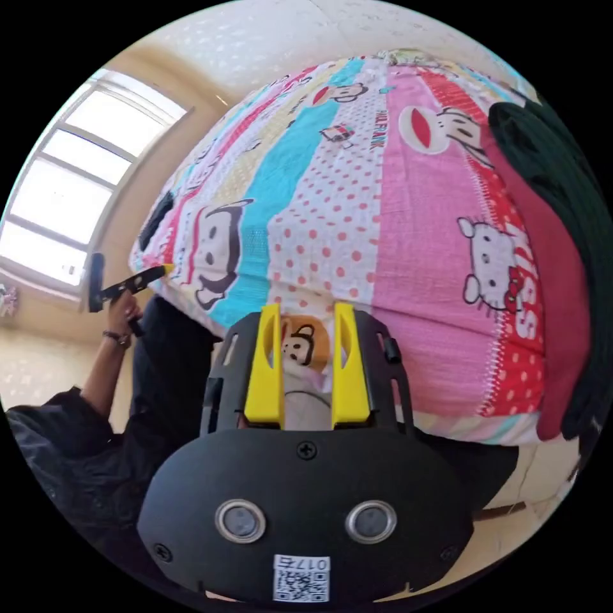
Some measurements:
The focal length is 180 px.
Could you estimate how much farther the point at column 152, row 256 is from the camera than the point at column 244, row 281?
around 8.1 in
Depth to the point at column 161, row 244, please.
around 15.8 in
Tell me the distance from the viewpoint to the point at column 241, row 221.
around 8.4 in
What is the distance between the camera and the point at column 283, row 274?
around 7.1 in
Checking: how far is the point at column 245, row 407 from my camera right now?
around 2.4 in
